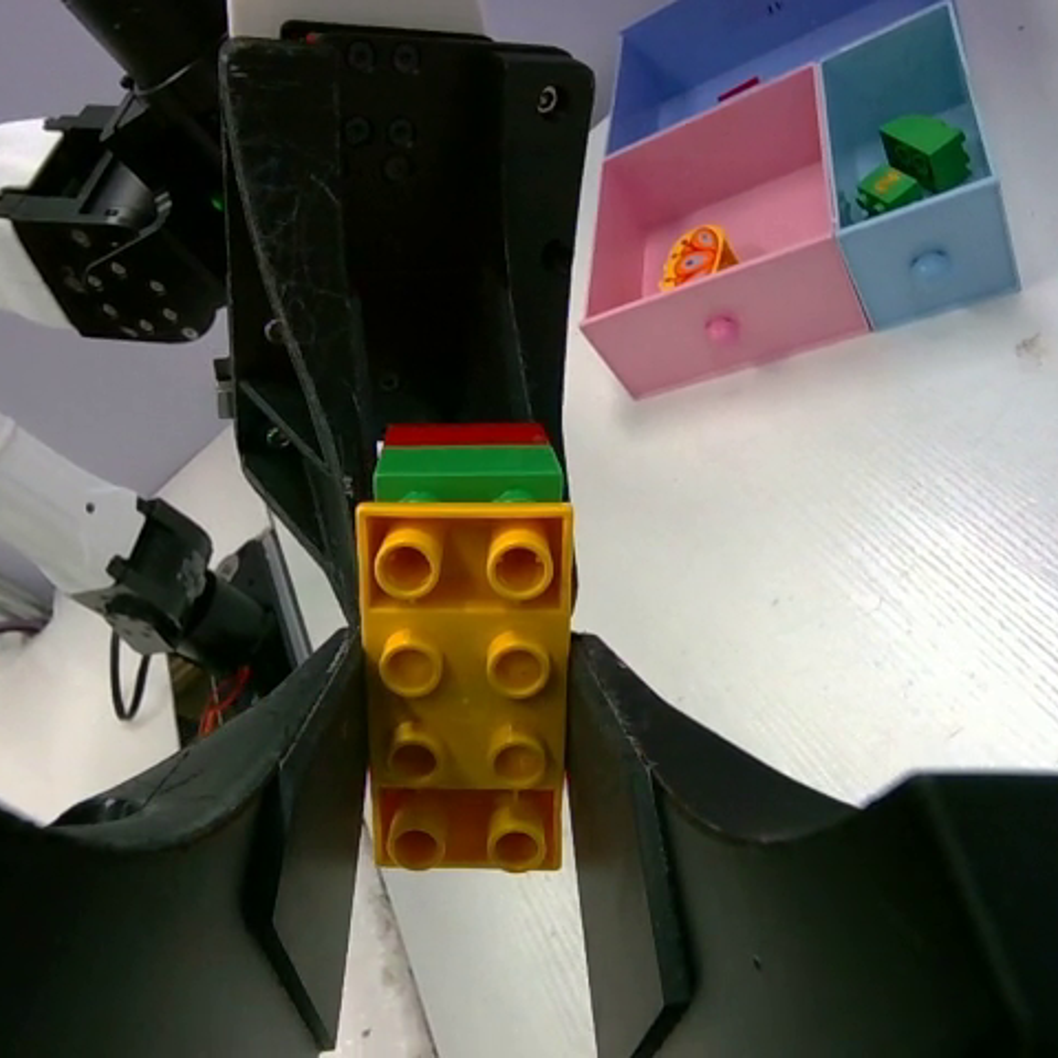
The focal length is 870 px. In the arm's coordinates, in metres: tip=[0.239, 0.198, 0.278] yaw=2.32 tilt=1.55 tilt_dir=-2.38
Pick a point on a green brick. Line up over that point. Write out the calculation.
Green brick: at (470, 472)
Where the gripper would land: (466, 647)
Offset right in the image ≈ 0.015 m
Offset up in the image ≈ 0.016 m
Image right, in the arm's axes = (cos(yaw), sin(yaw)) = (cos(2.32), sin(2.32)) = (-0.681, 0.732)
Image up, in the arm's axes = (-sin(yaw), cos(yaw)) = (-0.732, -0.681)
Move = offset right × image right + offset up × image up = 0.015 × (-0.681, 0.732) + 0.016 × (-0.732, -0.681) = (-0.022, 0.000) m
New position = tip + move = (0.239, 0.198) + (-0.022, 0.000) = (0.217, 0.198) m
Distance to move = √((-0.022)² + 0.000²) = 0.022 m
Lined up before moving (within 0.02 m)? 0.022 ≥ 0.02, so no
